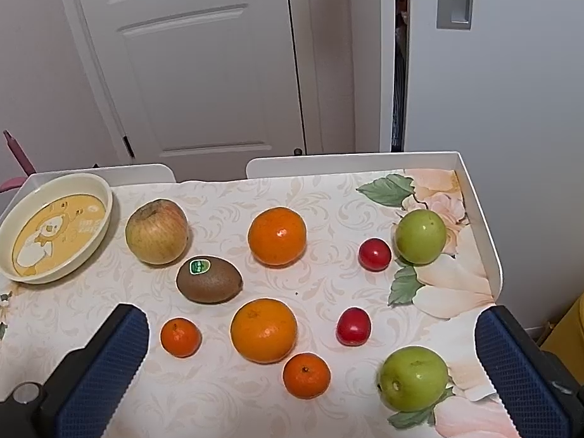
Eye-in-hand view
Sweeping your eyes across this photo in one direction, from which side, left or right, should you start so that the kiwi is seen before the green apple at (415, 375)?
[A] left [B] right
[A] left
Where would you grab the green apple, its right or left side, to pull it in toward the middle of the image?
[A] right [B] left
[B] left
